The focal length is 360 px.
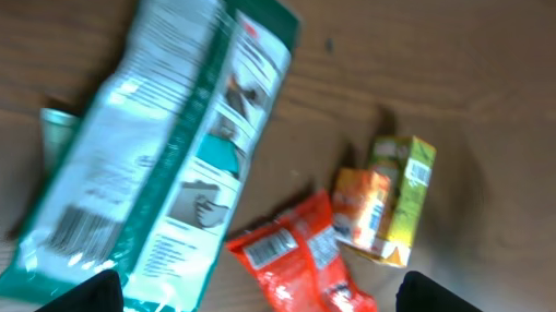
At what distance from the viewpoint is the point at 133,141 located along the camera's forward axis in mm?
232

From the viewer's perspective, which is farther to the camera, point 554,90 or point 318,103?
point 554,90

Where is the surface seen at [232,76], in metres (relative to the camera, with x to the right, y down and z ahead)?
(-0.036, -0.062, 0.279)

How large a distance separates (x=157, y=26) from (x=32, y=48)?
0.086 meters

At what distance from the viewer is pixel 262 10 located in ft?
1.009

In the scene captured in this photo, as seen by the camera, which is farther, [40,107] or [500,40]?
[500,40]

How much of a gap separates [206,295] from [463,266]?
1.381 feet

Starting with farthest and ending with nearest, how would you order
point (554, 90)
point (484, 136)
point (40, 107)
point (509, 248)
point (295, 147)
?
point (554, 90)
point (509, 248)
point (484, 136)
point (295, 147)
point (40, 107)

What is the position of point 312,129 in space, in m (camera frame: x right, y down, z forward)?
(0.036, -0.028, 0.371)

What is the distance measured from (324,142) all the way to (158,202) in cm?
19.7

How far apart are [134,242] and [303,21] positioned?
0.259 m

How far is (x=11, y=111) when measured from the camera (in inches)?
8.98

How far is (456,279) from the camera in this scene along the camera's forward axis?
54.1 centimetres

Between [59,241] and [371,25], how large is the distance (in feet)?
1.220

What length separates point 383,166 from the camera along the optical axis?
1.279 feet

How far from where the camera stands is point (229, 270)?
32.8 centimetres

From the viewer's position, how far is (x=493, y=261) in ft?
1.966

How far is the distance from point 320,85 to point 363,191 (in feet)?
0.383

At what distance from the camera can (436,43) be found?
0.478m

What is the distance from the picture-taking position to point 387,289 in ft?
1.485

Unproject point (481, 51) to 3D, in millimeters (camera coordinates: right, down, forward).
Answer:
(297, -153, 538)

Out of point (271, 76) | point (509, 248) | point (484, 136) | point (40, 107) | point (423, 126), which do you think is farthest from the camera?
point (509, 248)

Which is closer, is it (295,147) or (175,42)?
(175,42)
